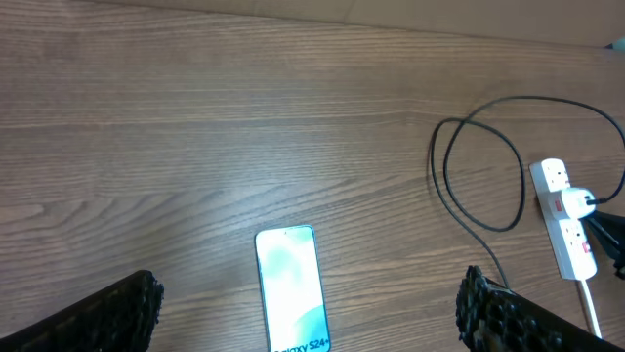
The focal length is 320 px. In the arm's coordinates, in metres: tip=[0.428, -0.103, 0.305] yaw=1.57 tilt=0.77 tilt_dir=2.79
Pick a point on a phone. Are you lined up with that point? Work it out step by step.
Phone: pixel (296, 317)
Where the gripper would land if it went straight down: (228, 265)
Offset right in the picture ≈ 0.084 m
Offset up in the picture ≈ -0.061 m
Picture right, in the arm's axes = (cos(yaw), sin(yaw)) = (cos(1.57), sin(1.57)) = (0.001, 1.000)
Picture up, in the arm's axes = (-sin(yaw), cos(yaw)) = (-1.000, 0.001)
Move = offset right · picture right + offset up · picture up = 0.084 · (0.001, 1.000) + (-0.061) · (-1.000, 0.001) = (0.061, 0.084) m
New position = tip + move = (0.428, -0.103) + (0.061, 0.084) = (0.489, -0.019) m
Length of the move = √(0.061² + 0.084²) = 0.104 m
Lined up (within 0.02 m)? 0.104 ≥ 0.02, so no
